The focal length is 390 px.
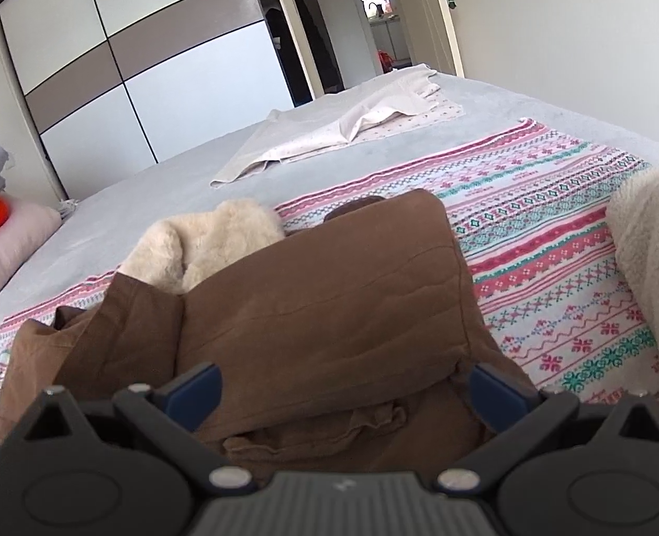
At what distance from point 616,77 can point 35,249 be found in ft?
6.688

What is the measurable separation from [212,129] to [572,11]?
1.859 metres

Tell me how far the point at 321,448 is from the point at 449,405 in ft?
0.259

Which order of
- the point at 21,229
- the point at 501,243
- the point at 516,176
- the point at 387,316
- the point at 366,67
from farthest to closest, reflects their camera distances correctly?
the point at 366,67, the point at 21,229, the point at 516,176, the point at 501,243, the point at 387,316

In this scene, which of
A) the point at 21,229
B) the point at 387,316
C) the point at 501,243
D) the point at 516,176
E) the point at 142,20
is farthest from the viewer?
the point at 142,20

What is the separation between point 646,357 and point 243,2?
2200mm

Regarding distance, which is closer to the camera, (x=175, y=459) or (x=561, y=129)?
(x=175, y=459)

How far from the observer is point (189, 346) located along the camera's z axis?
0.340 m

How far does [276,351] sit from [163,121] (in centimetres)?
211.4

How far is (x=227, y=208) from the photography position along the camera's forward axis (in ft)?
1.574

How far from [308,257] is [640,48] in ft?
3.994

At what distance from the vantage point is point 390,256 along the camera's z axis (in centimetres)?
31.4

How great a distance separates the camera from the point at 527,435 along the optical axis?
0.067 metres

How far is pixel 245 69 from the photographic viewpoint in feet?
6.173

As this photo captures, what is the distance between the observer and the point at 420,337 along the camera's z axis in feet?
0.762

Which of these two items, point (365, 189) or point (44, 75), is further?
point (44, 75)

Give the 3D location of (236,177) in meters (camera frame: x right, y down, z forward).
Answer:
(-0.194, -0.189, 0.783)

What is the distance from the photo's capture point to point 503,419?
0.098m

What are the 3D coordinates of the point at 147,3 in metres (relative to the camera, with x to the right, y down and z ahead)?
(-1.007, -1.452, 1.598)

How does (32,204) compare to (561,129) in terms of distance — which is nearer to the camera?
(561,129)

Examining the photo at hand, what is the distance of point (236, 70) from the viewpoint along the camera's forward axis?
1877 mm

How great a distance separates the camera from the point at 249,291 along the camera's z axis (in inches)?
13.14

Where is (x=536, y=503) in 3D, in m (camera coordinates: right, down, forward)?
(0.032, 0.036, 0.046)
